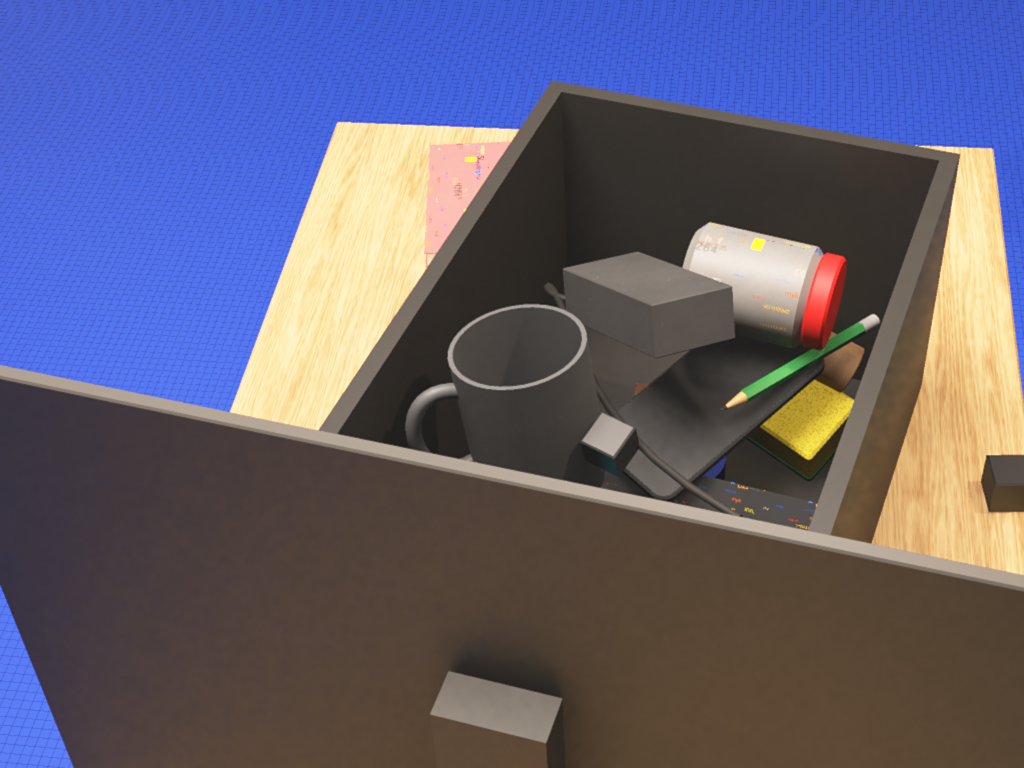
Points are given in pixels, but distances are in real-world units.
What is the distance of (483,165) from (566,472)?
1.774ft

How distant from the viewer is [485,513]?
685 millimetres

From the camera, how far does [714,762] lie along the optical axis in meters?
0.754

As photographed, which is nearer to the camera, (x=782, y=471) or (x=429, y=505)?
(x=429, y=505)

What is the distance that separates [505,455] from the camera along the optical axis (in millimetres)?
1020

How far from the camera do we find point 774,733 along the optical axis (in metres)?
0.725

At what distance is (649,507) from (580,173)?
2.113ft

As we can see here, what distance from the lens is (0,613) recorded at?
7.521ft

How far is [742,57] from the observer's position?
3.216 metres

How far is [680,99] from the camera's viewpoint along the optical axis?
3122 mm

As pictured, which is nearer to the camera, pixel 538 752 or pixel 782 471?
pixel 538 752

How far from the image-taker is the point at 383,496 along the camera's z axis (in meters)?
0.699

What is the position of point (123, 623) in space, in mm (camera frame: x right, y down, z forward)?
(-195, 120, 835)

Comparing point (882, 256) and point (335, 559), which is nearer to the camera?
point (335, 559)

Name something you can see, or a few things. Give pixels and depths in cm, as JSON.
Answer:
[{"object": "phone", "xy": [697, 403], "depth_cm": 115.1}, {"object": "block", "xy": [650, 304], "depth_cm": 104.2}]

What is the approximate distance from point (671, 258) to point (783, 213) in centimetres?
10.6

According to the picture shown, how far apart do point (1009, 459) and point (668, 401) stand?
253 millimetres

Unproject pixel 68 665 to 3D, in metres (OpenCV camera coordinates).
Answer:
(-0.235, 0.149, 0.881)
